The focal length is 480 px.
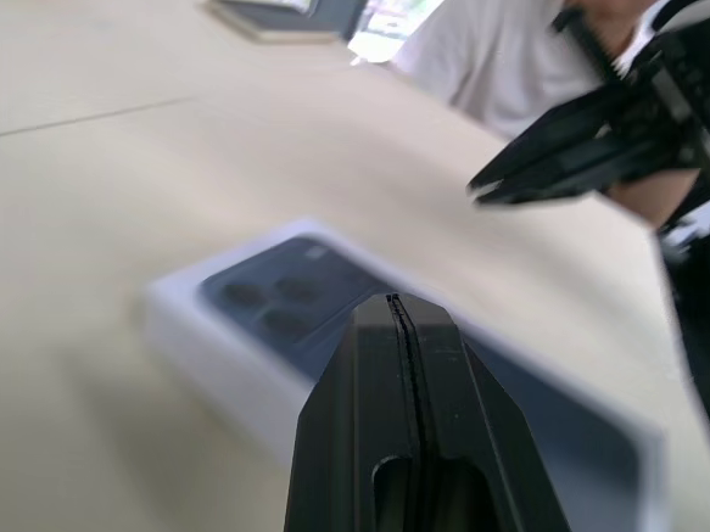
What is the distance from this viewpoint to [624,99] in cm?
18.6

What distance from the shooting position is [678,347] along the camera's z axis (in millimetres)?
364

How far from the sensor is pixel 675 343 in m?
0.366

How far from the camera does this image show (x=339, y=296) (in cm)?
18.0

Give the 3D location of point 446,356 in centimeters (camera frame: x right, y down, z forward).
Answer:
(1.3, 1.3, 7.1)

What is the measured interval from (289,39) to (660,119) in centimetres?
42.1

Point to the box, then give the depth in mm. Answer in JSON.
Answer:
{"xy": [190, 328], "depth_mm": 147}

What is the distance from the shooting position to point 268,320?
6.14 inches

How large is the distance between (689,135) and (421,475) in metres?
0.180

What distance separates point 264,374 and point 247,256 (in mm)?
53

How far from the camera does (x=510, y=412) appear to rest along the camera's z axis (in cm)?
6.6

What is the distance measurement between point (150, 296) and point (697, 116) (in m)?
0.199

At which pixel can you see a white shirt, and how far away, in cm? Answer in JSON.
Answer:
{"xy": [508, 45], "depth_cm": 80.9}

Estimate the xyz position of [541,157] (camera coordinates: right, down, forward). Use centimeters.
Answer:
(7.1, -4.2, 18.4)

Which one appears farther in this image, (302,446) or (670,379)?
(670,379)

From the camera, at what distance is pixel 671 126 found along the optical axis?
0.180 meters

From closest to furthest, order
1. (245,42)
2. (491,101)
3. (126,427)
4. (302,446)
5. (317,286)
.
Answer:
(302,446) < (126,427) < (317,286) < (245,42) < (491,101)

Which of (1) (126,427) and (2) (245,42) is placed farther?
(2) (245,42)

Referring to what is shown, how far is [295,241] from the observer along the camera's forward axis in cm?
19.8
